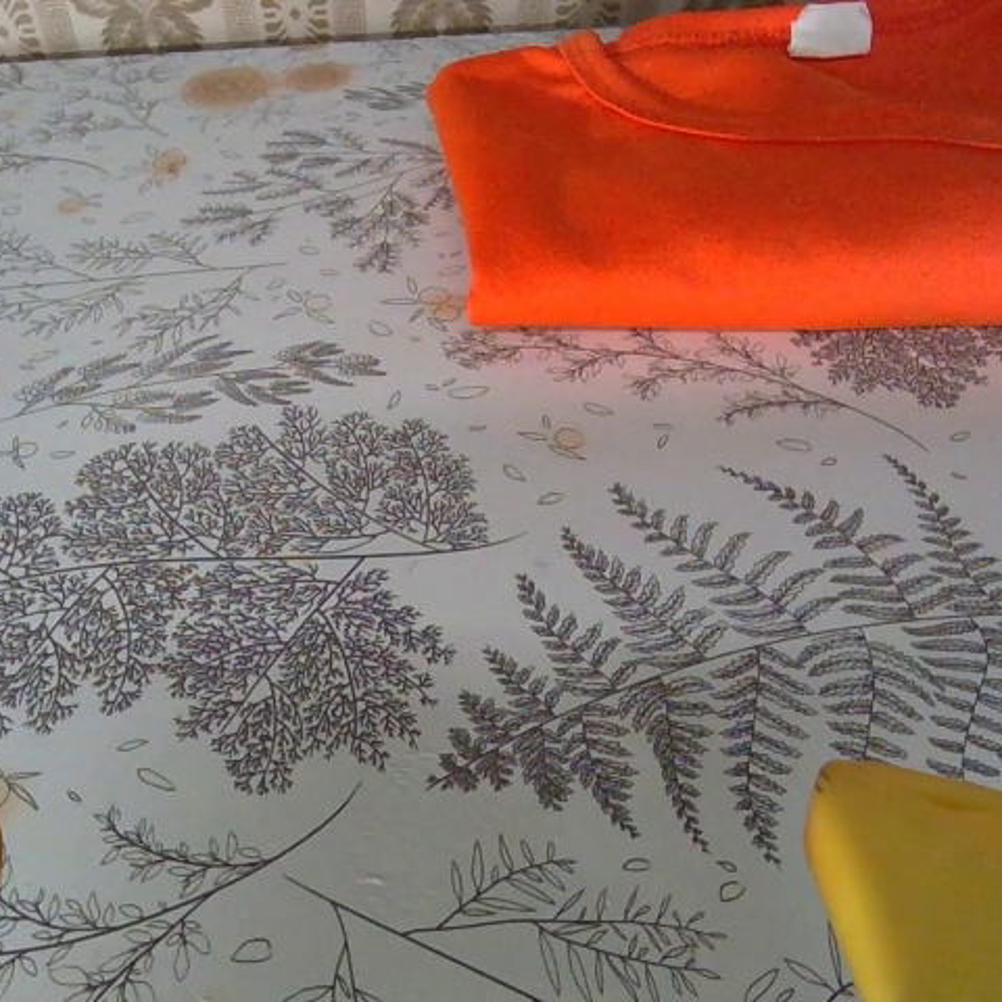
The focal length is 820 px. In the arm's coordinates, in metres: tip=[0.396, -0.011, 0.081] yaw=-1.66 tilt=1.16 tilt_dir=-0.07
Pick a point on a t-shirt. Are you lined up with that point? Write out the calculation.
T-shirt: at (762, 178)
Where the gripper would land, going straight down: (417, 950)
Gap right in the picture ≈ 0.108 m
Gap up in the picture ≈ 0.192 m
Picture right, in the arm's axes = (cos(yaw), sin(yaw)) = (cos(-1.66), sin(-1.66)) = (-0.089, -0.996)
Picture up, in the arm's axes = (-sin(yaw), cos(yaw)) = (0.996, -0.089)
Move = gap right · picture right + gap up · picture up = 0.108 · (-0.089, -0.996) + 0.192 · (0.996, -0.089) = (0.182, -0.125) m
New position = tip + move = (0.396, -0.011) + (0.182, -0.125) = (0.578, -0.136) m
Distance to move = √(0.182² + (-0.125)²) = 0.221 m
Lined up (within 0.02 m)? 0.221 ≥ 0.02, so no
